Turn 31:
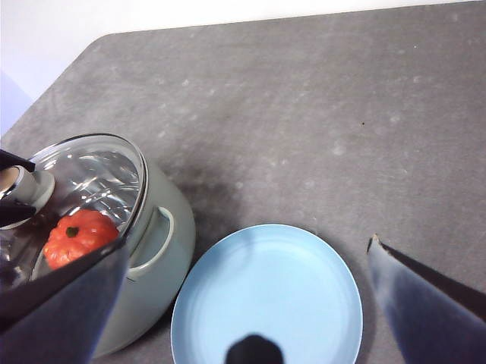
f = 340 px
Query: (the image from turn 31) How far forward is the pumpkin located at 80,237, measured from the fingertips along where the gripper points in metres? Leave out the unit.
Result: 0.215
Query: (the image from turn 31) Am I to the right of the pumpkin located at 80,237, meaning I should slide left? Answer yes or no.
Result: Yes.
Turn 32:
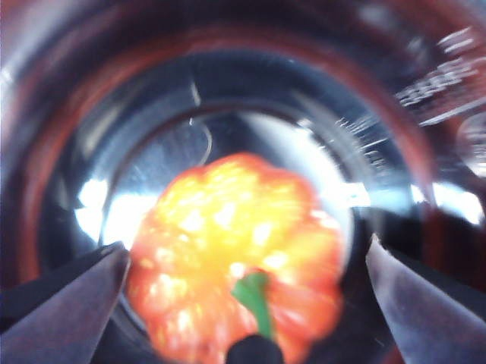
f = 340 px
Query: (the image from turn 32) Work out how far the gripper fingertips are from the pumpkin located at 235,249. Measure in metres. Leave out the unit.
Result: 0.028
